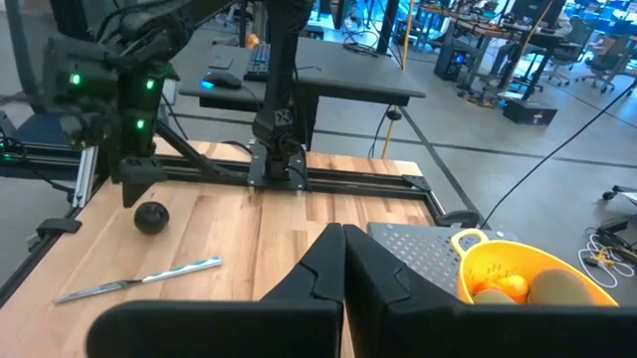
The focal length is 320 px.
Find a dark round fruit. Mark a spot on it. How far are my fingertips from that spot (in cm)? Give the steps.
Where the fingertips would meet: at (346, 235), depth ≈ 10.9 cm
Dark round fruit: at (151, 213), depth ≈ 56.6 cm
Forward = object depth - fingertip depth = 56.6 - 10.9 = 45.7 cm
Right of the fingertips ≈ -29.9 cm
Down from the fingertips ≈ 3.9 cm
Distance = √(forward² + right² + down²) = √(45.7² + (-29.9)² + 3.9²) = 54.8 cm
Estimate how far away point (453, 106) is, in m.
4.12
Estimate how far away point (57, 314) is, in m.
0.44
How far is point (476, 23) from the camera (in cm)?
449.2
